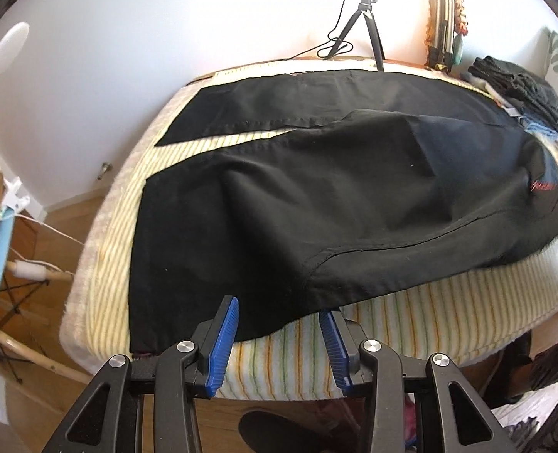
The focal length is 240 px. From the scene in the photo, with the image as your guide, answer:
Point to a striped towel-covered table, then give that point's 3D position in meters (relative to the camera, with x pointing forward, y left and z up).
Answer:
(418, 315), at (0.119, -0.085, -0.053)

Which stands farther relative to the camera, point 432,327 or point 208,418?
point 208,418

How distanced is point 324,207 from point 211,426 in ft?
1.59

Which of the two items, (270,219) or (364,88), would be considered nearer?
(270,219)

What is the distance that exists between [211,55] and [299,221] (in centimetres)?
55.9

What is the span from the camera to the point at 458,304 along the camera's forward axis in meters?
0.12

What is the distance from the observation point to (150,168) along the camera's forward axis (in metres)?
0.25

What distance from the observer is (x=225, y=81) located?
1.284 ft

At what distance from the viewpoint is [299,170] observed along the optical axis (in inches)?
7.67

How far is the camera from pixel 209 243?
16.6 centimetres

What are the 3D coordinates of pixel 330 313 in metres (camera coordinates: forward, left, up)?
(0.097, -0.022, -0.038)

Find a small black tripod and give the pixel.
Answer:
(375, 34)

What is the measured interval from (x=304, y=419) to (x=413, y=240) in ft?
1.23

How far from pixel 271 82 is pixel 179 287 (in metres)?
0.34

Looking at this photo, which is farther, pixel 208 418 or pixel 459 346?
pixel 208 418

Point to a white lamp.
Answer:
(9, 49)

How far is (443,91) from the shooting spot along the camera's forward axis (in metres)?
0.30

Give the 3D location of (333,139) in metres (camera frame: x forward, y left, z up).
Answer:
(0.205, -0.050, 0.080)

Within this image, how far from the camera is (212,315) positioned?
134 mm

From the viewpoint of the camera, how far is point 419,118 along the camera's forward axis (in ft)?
0.58
